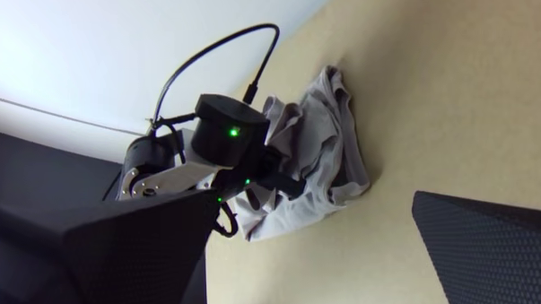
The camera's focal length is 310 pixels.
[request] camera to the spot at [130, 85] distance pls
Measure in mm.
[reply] Somewhere near 881 mm.
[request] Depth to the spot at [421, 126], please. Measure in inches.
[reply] Around 12.4 in.
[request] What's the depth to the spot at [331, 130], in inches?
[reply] 16.6 in, roughly.
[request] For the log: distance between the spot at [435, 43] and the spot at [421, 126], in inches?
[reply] About 4.0 in.
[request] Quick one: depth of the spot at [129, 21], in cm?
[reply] The spot at [129, 21] sits about 61.0 cm away.
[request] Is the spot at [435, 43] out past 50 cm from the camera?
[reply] no
